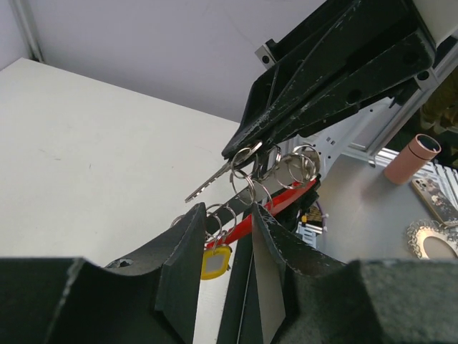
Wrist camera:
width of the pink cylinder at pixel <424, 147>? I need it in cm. 6.2 centimeters.
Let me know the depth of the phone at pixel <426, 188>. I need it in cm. 76.4 centimeters.
